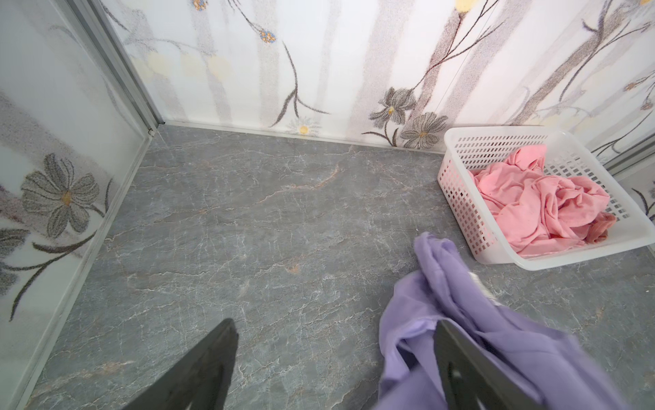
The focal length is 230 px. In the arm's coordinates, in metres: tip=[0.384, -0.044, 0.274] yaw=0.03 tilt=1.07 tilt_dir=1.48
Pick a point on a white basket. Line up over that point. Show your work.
White basket: pixel (457, 199)
Spot straight below the gripper: (295, 354)
Error right in the picture ≈ 0.294 m
Error up in the picture ≈ 0.242 m
Picture right, in the arm's axes = (cos(yaw), sin(yaw)) = (cos(0.03), sin(0.03)) = (1.000, 0.030)
Picture up, in the arm's axes = (-sin(yaw), cos(yaw)) = (-0.030, 1.000)
Move = error right × picture right + error up × picture up = 0.294 × (1.000, 0.030) + 0.242 × (-0.030, 1.000) = (0.287, 0.251) m
Goal = tip + move = (0.384, -0.044) + (0.287, 0.251) = (0.671, 0.207) m
Distance to move = √(0.287² + 0.251²) = 0.381 m
Lined up to begin with (within 0.02 m)? 0.381 ≥ 0.02, so no
